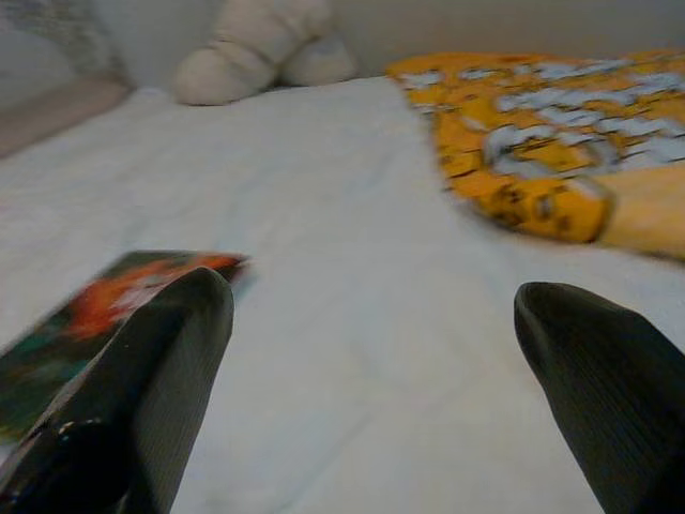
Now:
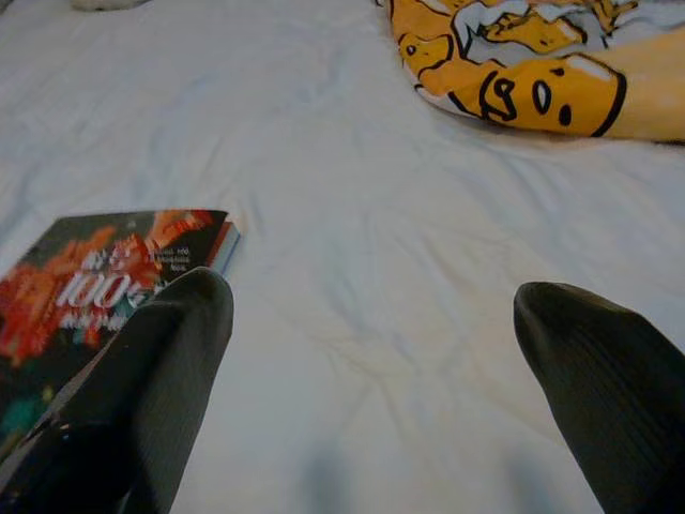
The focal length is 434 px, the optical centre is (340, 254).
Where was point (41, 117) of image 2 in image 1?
[145, 184]
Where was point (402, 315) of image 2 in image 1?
[406, 364]
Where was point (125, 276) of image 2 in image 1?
hidden
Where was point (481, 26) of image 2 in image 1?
[511, 144]
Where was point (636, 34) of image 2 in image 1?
[639, 163]
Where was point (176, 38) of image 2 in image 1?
[257, 132]
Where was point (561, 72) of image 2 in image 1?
[561, 189]
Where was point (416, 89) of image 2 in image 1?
[448, 191]
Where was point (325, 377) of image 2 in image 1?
[338, 402]
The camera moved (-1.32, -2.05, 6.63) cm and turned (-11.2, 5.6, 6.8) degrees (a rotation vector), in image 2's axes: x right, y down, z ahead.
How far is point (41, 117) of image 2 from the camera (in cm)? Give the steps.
Match in image 1: (145, 184)
Lens distortion: small
Corrected for the turn = (145, 184) rotated by (11.2, -5.6, -6.8) degrees = (67, 116)
Parallax in x = 67 - 41 = 26 px
Pixels from centre = 67 - 340 = -273 px
Depth = (focal length * move right - pixels from centre * move ahead) / parallax = (434 * (-1.32) - (-273) * 6.63) / 26 = (-572.88 - (-1809.99)) / 26 = 1237.11 / 26 = 47.6 cm
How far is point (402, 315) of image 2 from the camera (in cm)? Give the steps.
Match in image 1: (406, 364)
Lens distortion: small
Corrected for the turn = (406, 364) rotated by (11.2, -5.6, -6.8) degrees = (369, 271)
Parallax in y = 271 - 315 = -44 px
Pixels from centre = 271 - 254 = 17 px
Depth = (focal length * move down - pixels from centre * move ahead) / parallax = (434 * (-2.05) - 17 * 6.63) / (-44) = (-889.7 - 112.71) / (-44) = -1002.41 / (-44) = 22.8 cm
